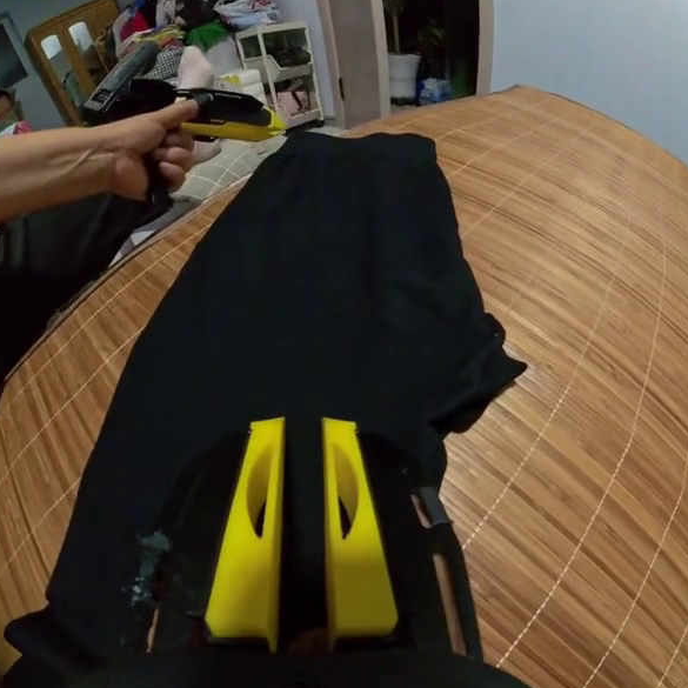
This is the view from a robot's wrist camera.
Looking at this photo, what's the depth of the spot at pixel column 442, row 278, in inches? 16
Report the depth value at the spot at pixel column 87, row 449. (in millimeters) 308
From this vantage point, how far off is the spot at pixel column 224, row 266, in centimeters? 44
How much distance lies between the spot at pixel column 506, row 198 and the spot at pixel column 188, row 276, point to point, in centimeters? 55
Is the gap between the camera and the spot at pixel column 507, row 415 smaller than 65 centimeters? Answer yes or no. Yes.
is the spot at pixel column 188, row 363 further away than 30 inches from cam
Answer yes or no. No.
